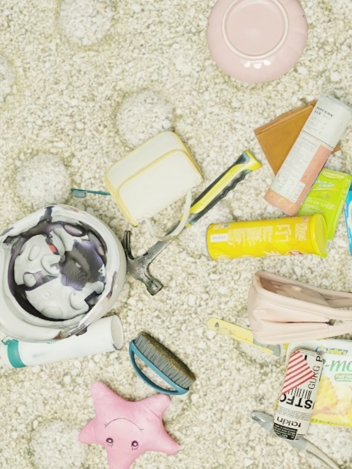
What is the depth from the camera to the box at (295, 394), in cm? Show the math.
Edge pixels: (309, 349), (287, 439)
True size parallel to the image plane ≈ 16.0 cm
Size in pixels = √((309 - 287)² + (439 - 349)²) = 93 px
Focal length ≈ 600 px
Distance from the camera = focal length · true size / size in pixels = 600 · 16.0 / 93 = 103.2 cm
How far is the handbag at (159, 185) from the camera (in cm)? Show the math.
Edge pixels: (123, 157), (178, 234)
True size parallel to the image plane ≈ 17.4 cm
Size in pixels = √((178 - 123)² + (234 - 157)²) = 95 px
Distance from the camera = focal length · true size / size in pixels = 600 · 17.4 / 95 = 109.9 cm
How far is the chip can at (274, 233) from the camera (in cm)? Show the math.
Edge pixels: (206, 237), (327, 235)
True size parallel to the image plane ≈ 21.6 cm
Size in pixels = √((327 - 206)² + (237 - 235)²) = 121 px
Distance from the camera = focal length · true size / size in pixels = 600 · 21.6 / 121 = 107.1 cm
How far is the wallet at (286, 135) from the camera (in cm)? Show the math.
Edge pixels: (314, 100), (273, 173)
True size parallel to the image plane ≈ 15.4 cm
Size in pixels = √((314 - 273)² + (173 - 100)²) = 84 px
Distance from the camera = focal length · true size / size in pixels = 600 · 15.4 / 84 = 110.0 cm
